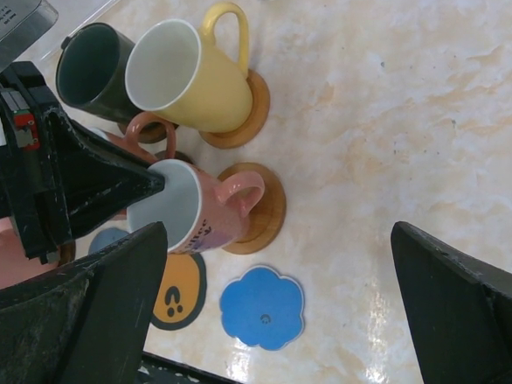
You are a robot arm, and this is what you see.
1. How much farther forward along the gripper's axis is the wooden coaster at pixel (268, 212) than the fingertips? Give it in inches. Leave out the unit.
4.9
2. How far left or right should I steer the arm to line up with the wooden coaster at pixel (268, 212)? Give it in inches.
0.6 left
